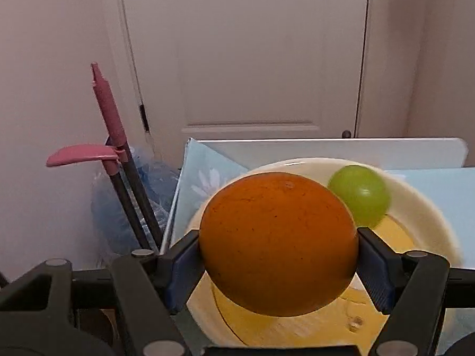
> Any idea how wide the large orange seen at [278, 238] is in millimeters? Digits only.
52
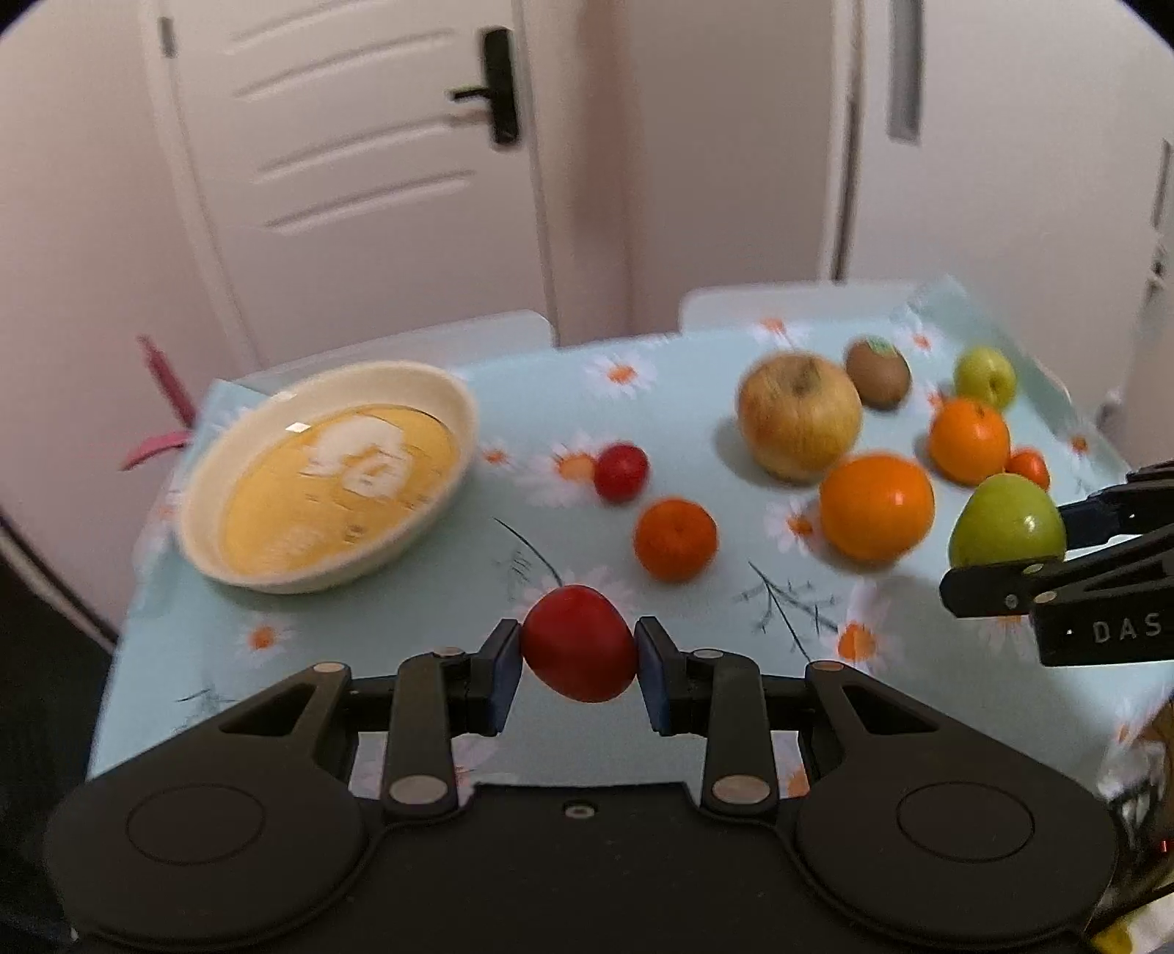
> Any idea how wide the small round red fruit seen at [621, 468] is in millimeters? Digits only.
29
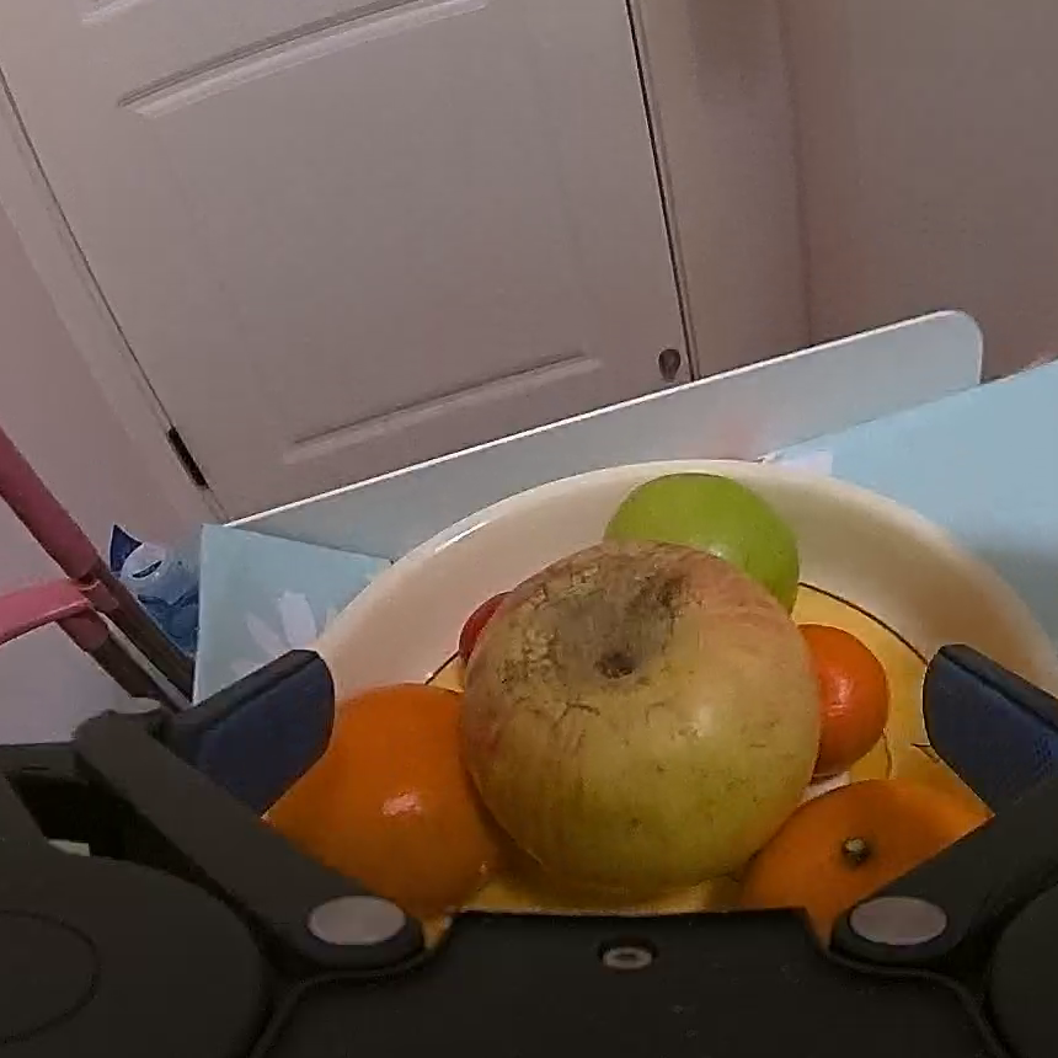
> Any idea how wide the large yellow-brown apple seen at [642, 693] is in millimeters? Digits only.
67
